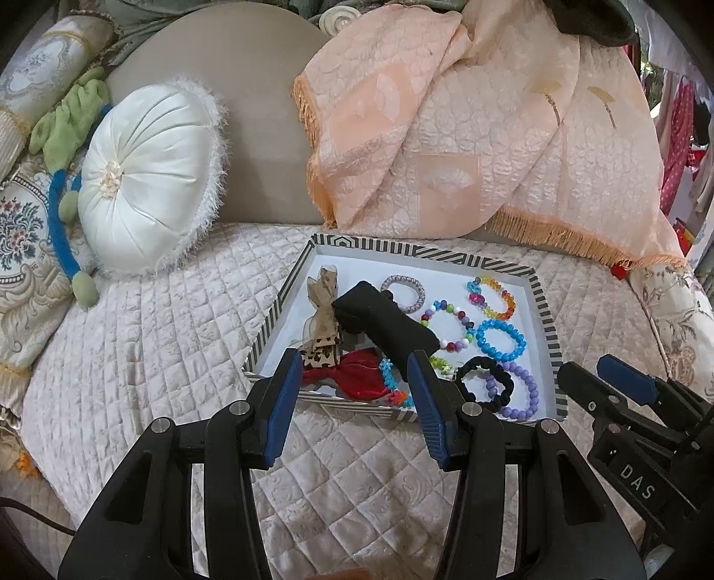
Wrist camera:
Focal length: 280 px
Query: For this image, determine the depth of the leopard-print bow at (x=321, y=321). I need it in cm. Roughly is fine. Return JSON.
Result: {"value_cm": 27}
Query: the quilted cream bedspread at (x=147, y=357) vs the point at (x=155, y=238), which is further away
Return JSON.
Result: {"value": "point at (x=155, y=238)"}
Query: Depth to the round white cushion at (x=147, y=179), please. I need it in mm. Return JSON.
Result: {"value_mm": 317}
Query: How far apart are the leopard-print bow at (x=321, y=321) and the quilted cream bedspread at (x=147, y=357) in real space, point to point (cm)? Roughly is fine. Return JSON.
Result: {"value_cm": 25}
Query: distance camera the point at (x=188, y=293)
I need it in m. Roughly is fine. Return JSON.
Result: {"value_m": 0.37}
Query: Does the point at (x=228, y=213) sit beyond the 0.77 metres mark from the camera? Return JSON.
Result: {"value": false}
